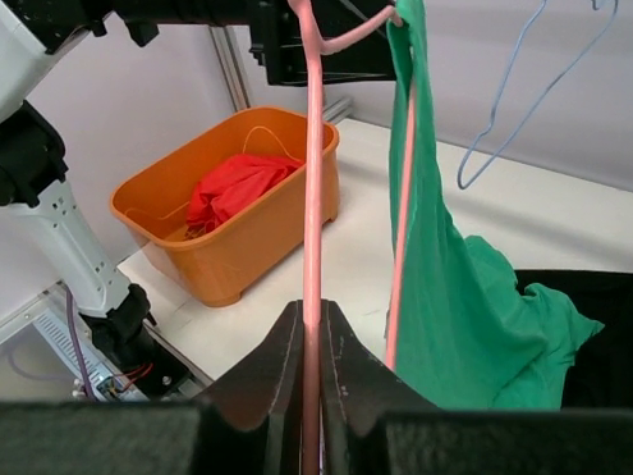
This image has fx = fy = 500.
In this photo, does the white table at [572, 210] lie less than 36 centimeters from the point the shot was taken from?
no

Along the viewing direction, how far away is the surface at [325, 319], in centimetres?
12.2 centimeters

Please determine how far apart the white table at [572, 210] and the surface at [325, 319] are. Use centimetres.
87.2 centimeters

